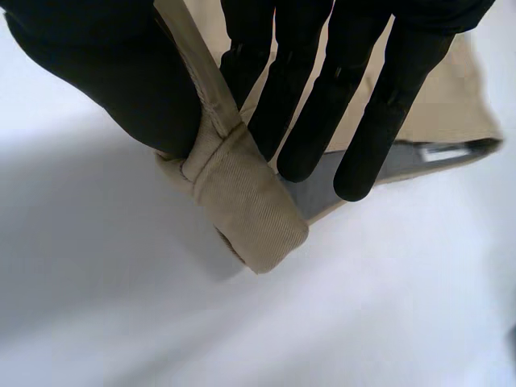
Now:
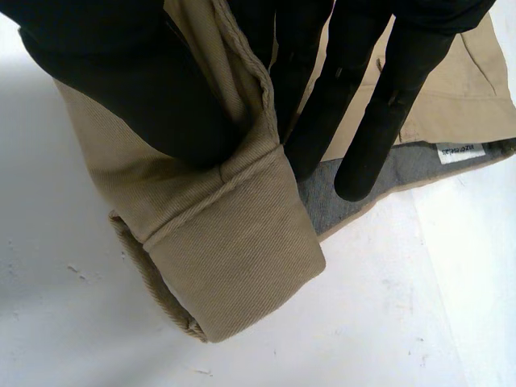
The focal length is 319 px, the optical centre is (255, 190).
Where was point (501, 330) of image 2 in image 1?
[445, 345]
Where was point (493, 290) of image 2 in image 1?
[436, 307]
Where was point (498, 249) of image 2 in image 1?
[440, 266]
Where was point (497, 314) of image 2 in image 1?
[441, 330]
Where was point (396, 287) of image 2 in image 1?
[326, 319]
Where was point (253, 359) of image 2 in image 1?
out of view
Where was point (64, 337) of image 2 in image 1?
out of view
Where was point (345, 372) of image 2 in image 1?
out of view
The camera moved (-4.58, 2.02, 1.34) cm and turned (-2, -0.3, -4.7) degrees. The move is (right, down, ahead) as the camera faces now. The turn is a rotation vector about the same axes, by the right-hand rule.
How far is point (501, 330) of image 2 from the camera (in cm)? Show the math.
Match in image 1: (445, 345)
Lens distortion: small
With the camera's turn undone = (445, 345) rotated by (2, 0.3, 4.7) degrees = (431, 347)
Disparity in x = 431 - 501 = -70 px
Pixels from centre = 431 - 255 = 176 px
Depth = (focal length * move right - pixels from centre * move ahead) / disparity = (319 * (-4.58) - 176 * 1.34) / (-70) = (-1461.02 - 235.84) / (-70) = -1696.86 / (-70) = 24.2 cm
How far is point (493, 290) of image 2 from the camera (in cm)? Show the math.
Match in image 1: (436, 307)
Lens distortion: small
With the camera's turn undone = (436, 307) rotated by (2, 0.3, 4.7) degrees = (426, 309)
Disparity in x = 426 - 493 = -67 px
Pixels from centre = 426 - 255 = 171 px
Depth = (focal length * move right - pixels from centre * move ahead) / disparity = (319 * (-4.58) - 171 * 1.34) / (-67) = (-1461.02 - 229.14) / (-67) = -1690.16 / (-67) = 25.2 cm
